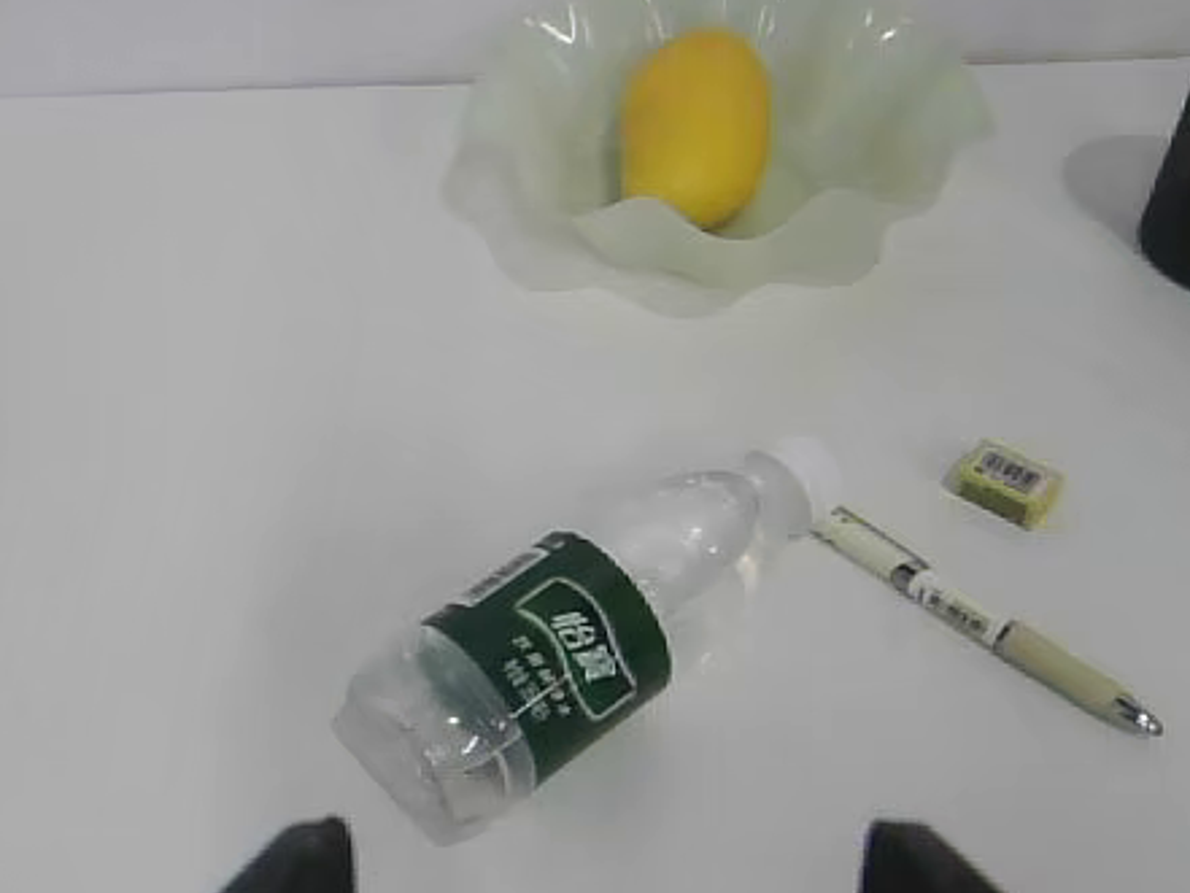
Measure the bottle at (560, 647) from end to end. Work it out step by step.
True size ≈ 17.7 cm
Edge pixels: (375, 779), (829, 458)
Apparent size = √((829 - 375)² + (779 - 458)²) = 556 px
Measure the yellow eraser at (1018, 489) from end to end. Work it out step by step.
True size ≈ 3.3 cm
Edge pixels: (962, 462), (1050, 504)
Apparent size = √((1050 - 962)² + (504 - 462)²) = 98 px
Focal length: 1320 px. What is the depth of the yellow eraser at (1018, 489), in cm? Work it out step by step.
Depth = focal length × true size / apparent size = 1320 × 3.3 / 98 = 44.4 cm
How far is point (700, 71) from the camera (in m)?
0.551
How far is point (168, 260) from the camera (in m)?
0.574
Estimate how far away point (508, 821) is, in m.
0.395
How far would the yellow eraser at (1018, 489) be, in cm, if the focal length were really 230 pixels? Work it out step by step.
Depth = focal length × true size / apparent size = 230 × 3.3 / 98 = 7.7 cm
